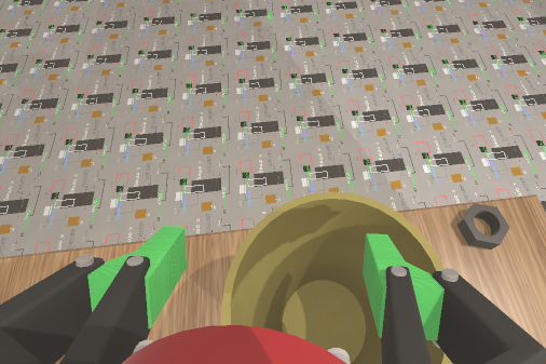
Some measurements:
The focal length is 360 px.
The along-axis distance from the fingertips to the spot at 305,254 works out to 4.6 centimeters.
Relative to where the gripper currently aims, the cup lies 2.2 centimeters right and 6.1 centimeters down.
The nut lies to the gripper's right.
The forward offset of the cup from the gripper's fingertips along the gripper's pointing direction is 7.5 centimeters.
